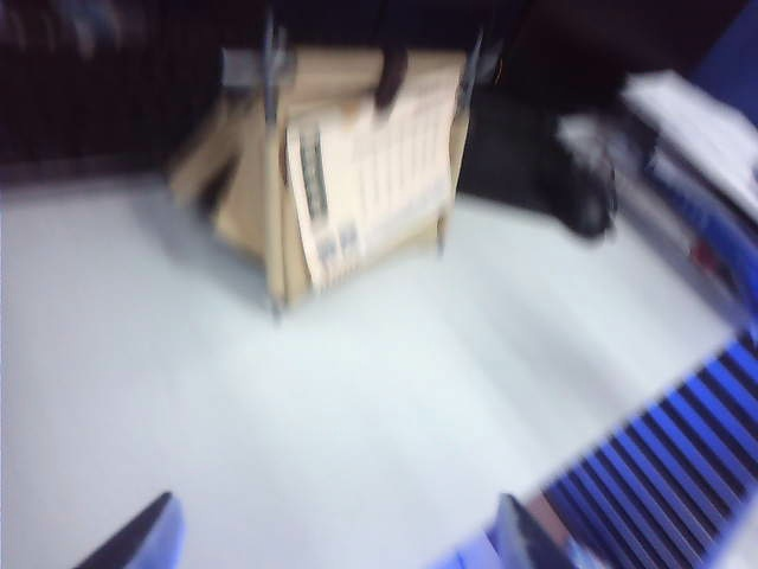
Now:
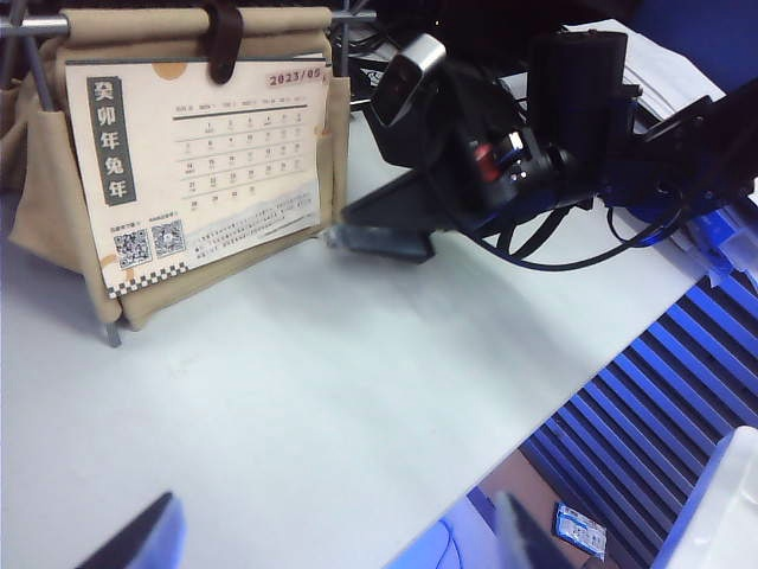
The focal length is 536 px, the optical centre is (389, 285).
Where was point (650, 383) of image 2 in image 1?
[679, 432]
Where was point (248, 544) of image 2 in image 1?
[309, 535]
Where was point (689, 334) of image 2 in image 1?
[723, 387]
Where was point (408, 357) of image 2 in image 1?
[458, 377]
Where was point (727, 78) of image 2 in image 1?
out of view
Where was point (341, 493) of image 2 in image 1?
[394, 498]
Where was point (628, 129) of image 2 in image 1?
moved
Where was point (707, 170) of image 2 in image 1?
moved
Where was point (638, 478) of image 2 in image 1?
[658, 528]
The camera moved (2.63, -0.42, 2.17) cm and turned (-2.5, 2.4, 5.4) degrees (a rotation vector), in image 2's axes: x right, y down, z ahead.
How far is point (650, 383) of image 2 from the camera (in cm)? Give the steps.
Same point in image 1: (679, 432)
Lens distortion: small
With the camera's turn undone = (679, 432) rotated by (2.5, -2.4, -5.4) degrees = (659, 378)
Parallax in x = 659 − 650 = 9 px, too small to triangulate
Depth by eye ≈ 104.0 cm
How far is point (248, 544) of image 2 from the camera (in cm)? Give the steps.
Same point in image 1: (309, 535)
Lens distortion: small
With the camera's turn undone = (309, 535) rotated by (2.5, -2.4, -5.4) degrees = (310, 516)
Parallax in x = 310 − 248 = 62 px
Pixels from centre = 310 − 389 = -79 px
Depth = (focal length × move right − pixels from centre × move ahead) / parallax = (536 × 2.63 − (-79) × 2.17) / 62 = (1409.68 − (-171.43)) / 62 = 1581.11 / 62 = 25.5 cm
